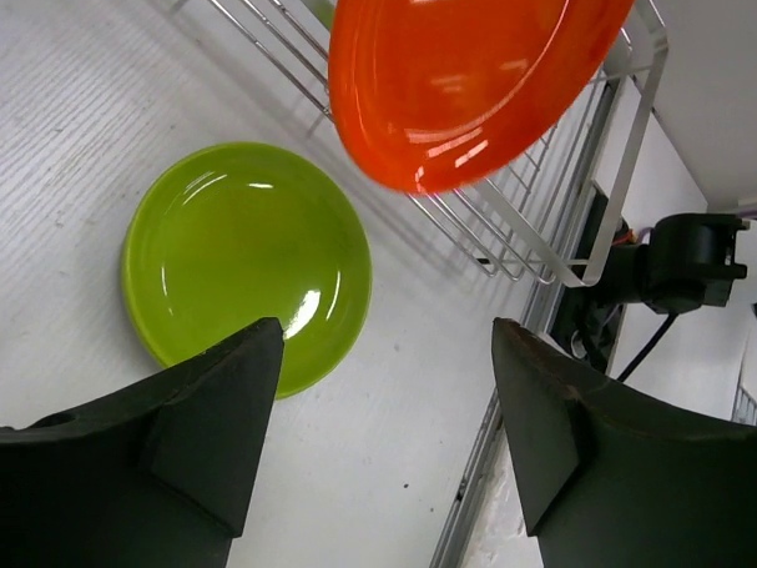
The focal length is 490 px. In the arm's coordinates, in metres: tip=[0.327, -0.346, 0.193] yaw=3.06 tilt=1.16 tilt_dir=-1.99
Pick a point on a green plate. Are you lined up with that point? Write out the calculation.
Green plate: at (242, 236)
Going straight down, the gripper lands at: (211, 341)
Offset right in the picture ~ 0.011 m
Offset up in the picture ~ 0.062 m
Picture right, in the arm's axes = (cos(yaw), sin(yaw)) = (cos(3.06), sin(3.06)) = (-0.997, 0.082)
Picture up, in the arm's axes = (-sin(yaw), cos(yaw)) = (-0.082, -0.997)
Move = offset right * picture right + offset up * picture up = 0.011 * (-0.997, 0.082) + 0.062 * (-0.082, -0.997) = (-0.016, -0.061) m
Target = tip + move = (0.327, -0.346) + (-0.016, -0.061) = (0.311, -0.407) m
Length of the move = sqrt((-0.016)**2 + (-0.061)**2) = 0.063 m
Lined up (within 0.02 m)? 0.063 >= 0.02, so no
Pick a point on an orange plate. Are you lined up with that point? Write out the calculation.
Orange plate: at (455, 63)
Going straight down, the gripper lands at: (211, 341)
Offset right in the picture ~ 0.048 m
Offset up in the picture ~ 0.114 m
Picture right, in the arm's axes = (cos(yaw), sin(yaw)) = (cos(3.06), sin(3.06)) = (-0.997, 0.082)
Picture up, in the arm's axes = (-sin(yaw), cos(yaw)) = (-0.082, -0.997)
Move = offset right * picture right + offset up * picture up = 0.048 * (-0.997, 0.082) + 0.114 * (-0.082, -0.997) = (-0.057, -0.110) m
Target = tip + move = (0.327, -0.346) + (-0.057, -0.110) = (0.270, -0.456) m
Length of the move = sqrt((-0.057)**2 + (-0.110)**2) = 0.124 m
Lined up (within 0.02 m)? 0.124 >= 0.02, so no
